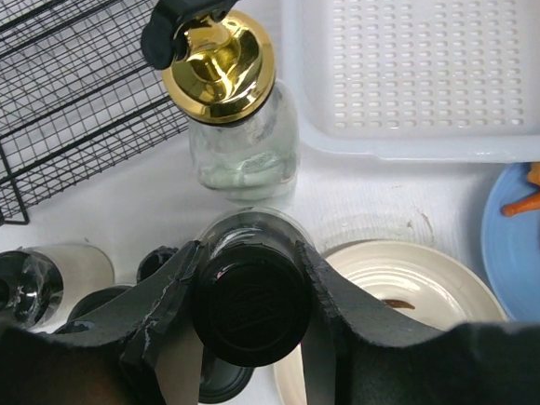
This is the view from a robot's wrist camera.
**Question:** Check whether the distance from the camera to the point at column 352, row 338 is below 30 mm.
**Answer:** no

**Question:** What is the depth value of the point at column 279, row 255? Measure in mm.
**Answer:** 109 mm

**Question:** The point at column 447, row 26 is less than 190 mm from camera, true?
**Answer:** no

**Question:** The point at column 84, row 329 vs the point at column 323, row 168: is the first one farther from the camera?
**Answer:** no

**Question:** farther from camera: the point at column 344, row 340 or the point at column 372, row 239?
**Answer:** the point at column 372, row 239

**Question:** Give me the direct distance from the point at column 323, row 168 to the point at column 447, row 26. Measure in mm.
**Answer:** 179 mm

